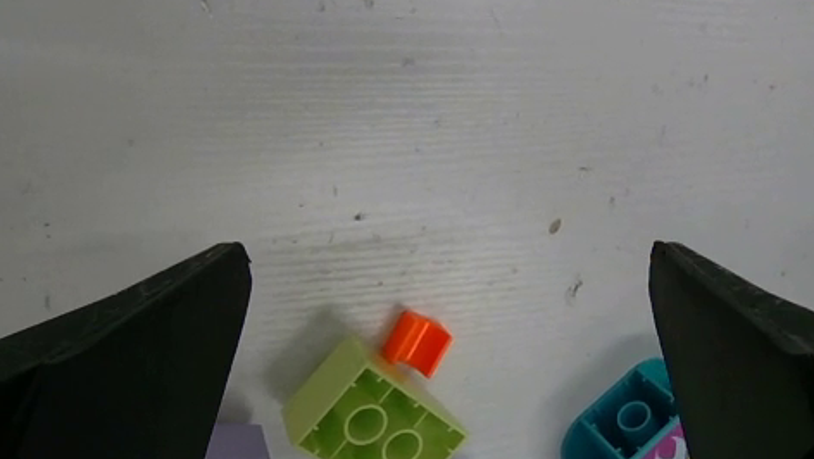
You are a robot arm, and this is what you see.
Operator: Can you tell me whether the orange stud or the lime green brick located at x=376, y=423 is smaller in real life?
Robot: the orange stud
Operator: Which way, left or right, should the teal printed brick located at x=630, y=442 be dragged across the image to reach the lime green brick located at x=376, y=423?
Robot: left
Operator: Imagine someone sliding the orange stud over to the teal printed brick located at x=630, y=442. Right or left, in the image?
Robot: right
